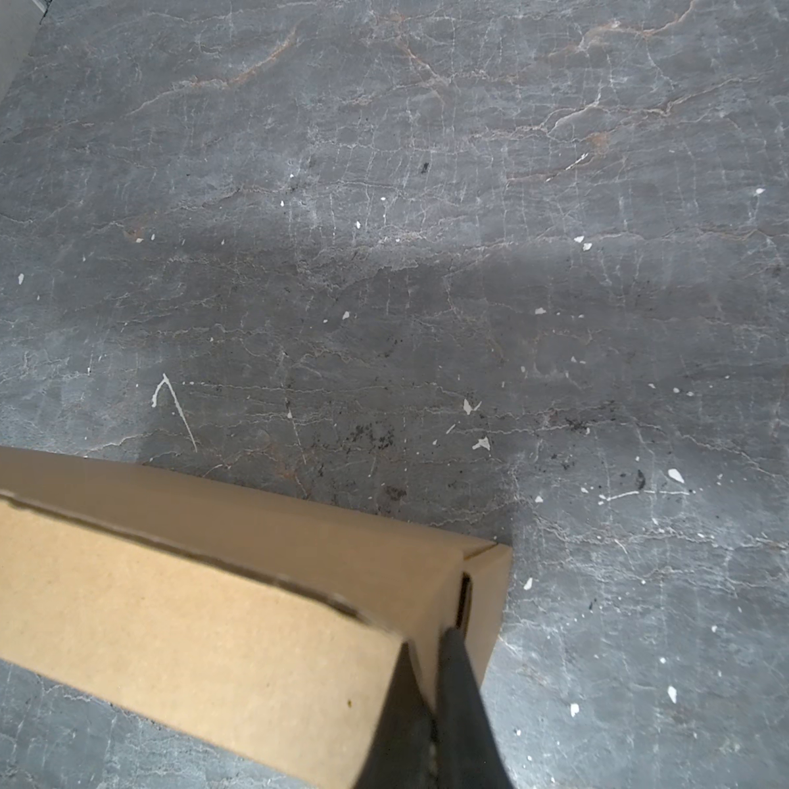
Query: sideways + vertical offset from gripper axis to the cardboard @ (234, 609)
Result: Needs 39 mm left and 17 mm up to point at the cardboard @ (234, 609).
